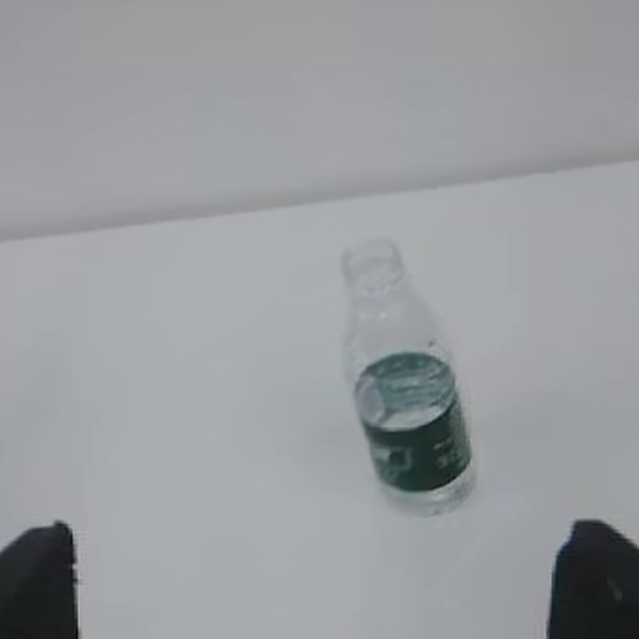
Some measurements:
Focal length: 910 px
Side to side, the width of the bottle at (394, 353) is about 5.4 cm.
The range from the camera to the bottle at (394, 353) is 46.3 cm.
